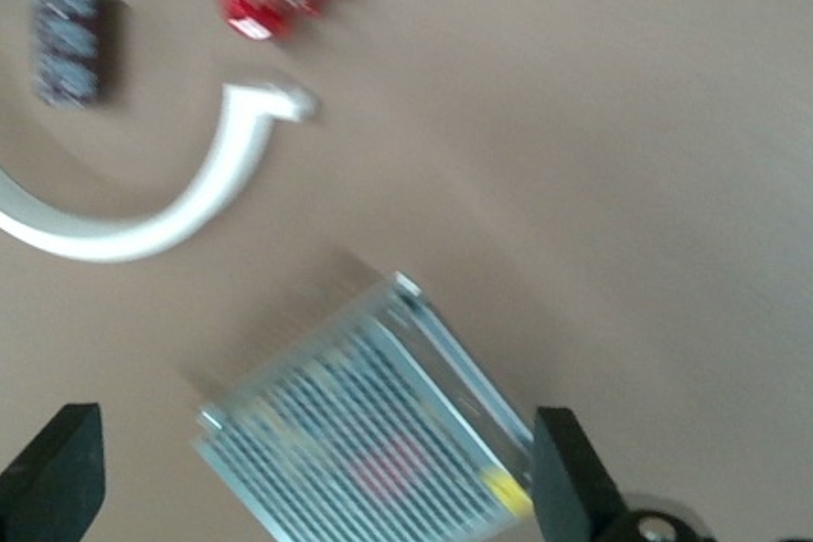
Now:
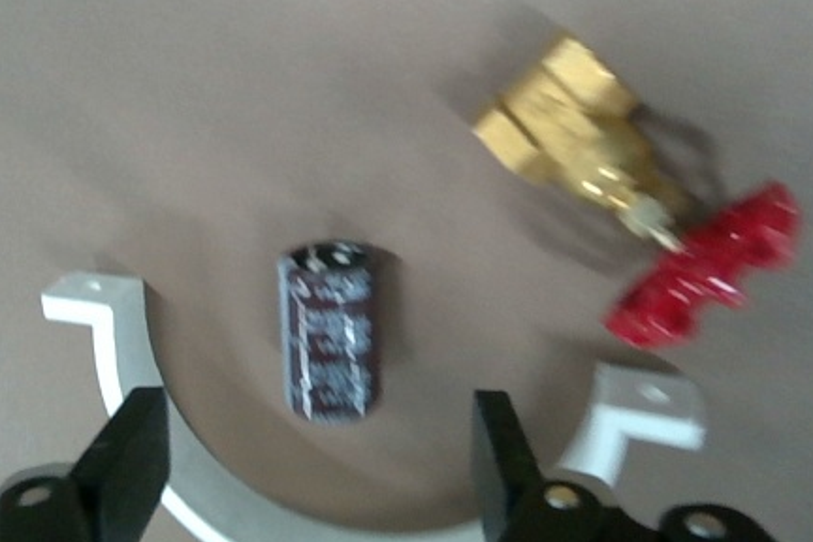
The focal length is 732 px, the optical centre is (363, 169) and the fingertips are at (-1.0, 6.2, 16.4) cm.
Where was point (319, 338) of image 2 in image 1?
[56, 41]
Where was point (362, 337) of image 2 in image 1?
[89, 46]
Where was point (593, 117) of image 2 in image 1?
out of view
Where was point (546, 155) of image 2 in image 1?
out of view
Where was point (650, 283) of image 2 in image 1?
out of view
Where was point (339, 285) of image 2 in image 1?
[73, 4]
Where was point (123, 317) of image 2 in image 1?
out of view
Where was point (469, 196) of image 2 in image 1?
out of view
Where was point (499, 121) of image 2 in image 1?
out of view
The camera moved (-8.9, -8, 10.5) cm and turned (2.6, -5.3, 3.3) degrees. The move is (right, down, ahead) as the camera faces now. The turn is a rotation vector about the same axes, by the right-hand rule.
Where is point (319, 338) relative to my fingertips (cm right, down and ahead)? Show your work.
Match in image 1: (56, 41)
Lens distortion: small
With the camera's turn undone = (56, 41) rotated by (-2.6, 5.3, -3.3) degrees = (129, 94)
Shift in y = 94 - 338 = -244 px
Pixels from centre = 94 - 169 = -75 px
Depth = (focal length * move down - pixels from centre * move ahead) / shift = (732 * (-8) - (-75) * 10.5) / (-244) = (-5856 - (-787.5)) / (-244) = -5068.5 / (-244) = 20.8 cm
Right of the camera = (x - centre x) * depth / focal length = (319 - 363) * 20.8 / 732 = -1.3 cm
Down from the camera = (y - centre y) * depth / focal length = (338 - 169) * 20.8 / 732 = 4.8 cm
From the fingertips = (right, down, depth) - fingertips = (-1.3, 4.8, 20.8) - (-1.0, 6.2, 16.4) = (-0.3, -1.4, 4.4) cm
If I closed now, would that point be between the fingertips? no
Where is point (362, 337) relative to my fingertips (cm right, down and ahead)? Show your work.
Match in image 1: (89, 46)
Lens distortion: small
With the camera's turn undone = (89, 46) rotated by (-2.6, 5.3, -3.3) degrees = (160, 97)
Shift in y = 97 - 337 = -240 px
Pixels from centre = 97 - 169 = -72 px
Depth = (focal length * move down - pixels from centre * move ahead) / shift = (732 * (-8) - (-72) * 10.5) / (-240) = (-5856 - (-756)) / (-240) = -5100 / (-240) = 21.2 cm
Right of the camera = (x - centre x) * depth / focal length = (362 - 363) * 21.2 / 732 = 0.0 cm
Down from the camera = (y - centre y) * depth / focal length = (337 - 169) * 21.2 / 732 = 4.9 cm
From the fingertips = (right, down, depth) - fingertips = (0.0, 4.9, 21.2) - (-1.0, 6.2, 16.4) = (1.0, -1.3, 4.8) cm
If I closed now, would that point be between the fingertips? no
